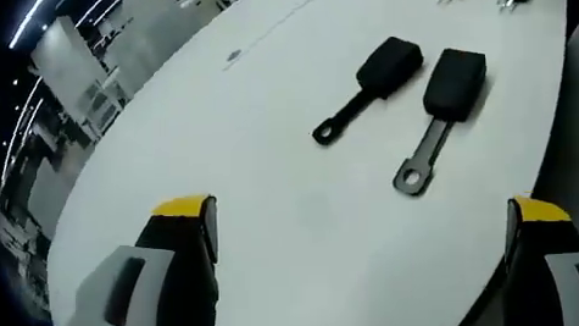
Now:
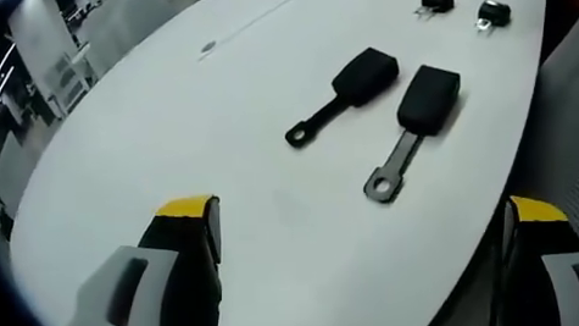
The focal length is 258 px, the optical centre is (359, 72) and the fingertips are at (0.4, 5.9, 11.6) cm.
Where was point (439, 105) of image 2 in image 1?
[466, 89]
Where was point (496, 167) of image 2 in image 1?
[531, 149]
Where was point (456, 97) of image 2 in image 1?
[483, 78]
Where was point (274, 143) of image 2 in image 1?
[301, 143]
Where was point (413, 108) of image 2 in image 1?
[440, 94]
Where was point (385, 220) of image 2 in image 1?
[416, 213]
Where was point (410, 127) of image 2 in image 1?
[438, 114]
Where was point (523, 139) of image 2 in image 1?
[556, 118]
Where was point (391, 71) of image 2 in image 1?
[415, 58]
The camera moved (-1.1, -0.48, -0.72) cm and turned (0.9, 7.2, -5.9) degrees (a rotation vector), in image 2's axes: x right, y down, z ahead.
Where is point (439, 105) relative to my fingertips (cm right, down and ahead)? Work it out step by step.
Match in image 1: (466, 89)
Lens distortion: too large to triangulate
Depth ~ 24.4 cm
Right of the camera ~ 7.9 cm
Down from the camera ~ 3.2 cm
From the fingertips = (right, down, depth) - fingertips = (7.9, 3.2, 24.4) - (0.4, 5.9, 11.6) = (7.5, -2.7, 12.8) cm
Is that point where the fingertips would close? no
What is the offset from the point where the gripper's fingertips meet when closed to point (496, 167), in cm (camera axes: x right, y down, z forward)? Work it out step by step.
Match in image 1: (531, 149)
Lens distortion: too large to triangulate
Depth ~ 20.6 cm
Right of the camera ~ 12.9 cm
Down from the camera ~ 8.9 cm
From the fingertips = (right, down, depth) - fingertips = (12.9, 8.9, 20.6) - (0.4, 5.9, 11.6) = (12.5, 3.0, 9.0) cm
Is that point where the fingertips would close? no
